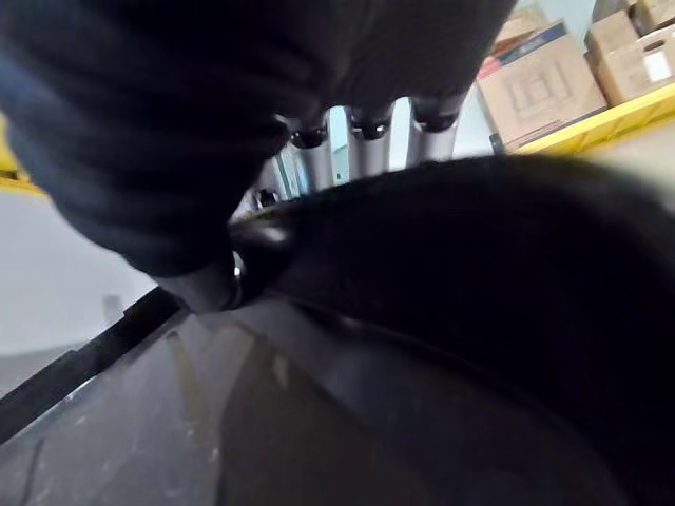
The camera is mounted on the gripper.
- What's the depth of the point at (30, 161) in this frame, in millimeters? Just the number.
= 71
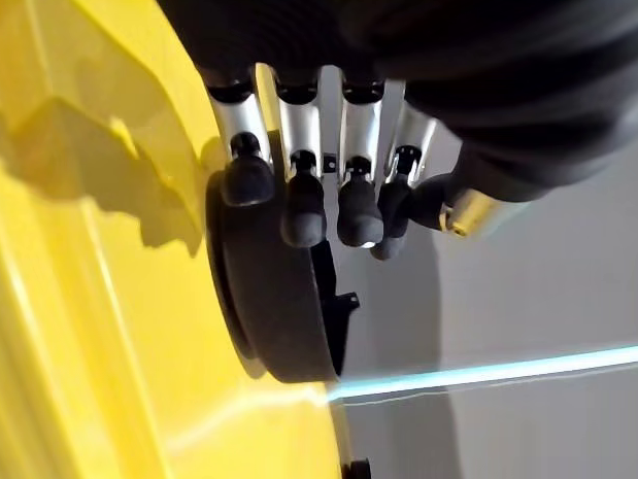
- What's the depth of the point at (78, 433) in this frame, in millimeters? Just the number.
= 75
